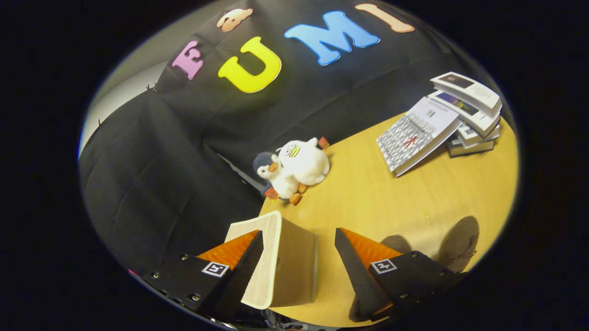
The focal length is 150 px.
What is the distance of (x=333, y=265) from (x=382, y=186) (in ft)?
0.88

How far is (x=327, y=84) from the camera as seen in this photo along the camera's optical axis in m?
0.55

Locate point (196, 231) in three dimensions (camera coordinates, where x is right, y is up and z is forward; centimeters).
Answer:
(-62.9, -42.8, 70.4)

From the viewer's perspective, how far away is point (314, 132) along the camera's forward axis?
75.3cm

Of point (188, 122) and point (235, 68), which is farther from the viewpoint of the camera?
point (188, 122)

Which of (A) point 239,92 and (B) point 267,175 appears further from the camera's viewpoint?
(A) point 239,92

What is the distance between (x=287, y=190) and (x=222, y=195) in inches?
24.52

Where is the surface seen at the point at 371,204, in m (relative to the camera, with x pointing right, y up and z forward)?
(0.189, -0.099, 0.351)

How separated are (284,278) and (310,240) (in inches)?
6.34

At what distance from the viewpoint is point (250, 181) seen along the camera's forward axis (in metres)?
1.16

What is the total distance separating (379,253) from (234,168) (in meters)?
1.17

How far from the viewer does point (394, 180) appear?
345 mm

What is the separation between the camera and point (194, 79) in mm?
576

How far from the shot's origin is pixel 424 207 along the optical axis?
0.24m

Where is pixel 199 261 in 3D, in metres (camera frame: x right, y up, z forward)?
(-0.065, -0.068, 0.065)

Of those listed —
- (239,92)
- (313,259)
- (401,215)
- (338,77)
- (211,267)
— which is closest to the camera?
(211,267)

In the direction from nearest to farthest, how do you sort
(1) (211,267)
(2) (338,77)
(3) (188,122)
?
1. (1) (211,267)
2. (2) (338,77)
3. (3) (188,122)

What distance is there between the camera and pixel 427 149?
0.846 ft

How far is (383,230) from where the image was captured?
0.916ft

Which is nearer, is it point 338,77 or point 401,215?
point 401,215

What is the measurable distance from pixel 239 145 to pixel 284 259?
0.85 metres

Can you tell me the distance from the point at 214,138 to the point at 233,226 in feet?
2.55

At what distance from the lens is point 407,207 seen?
27.2cm
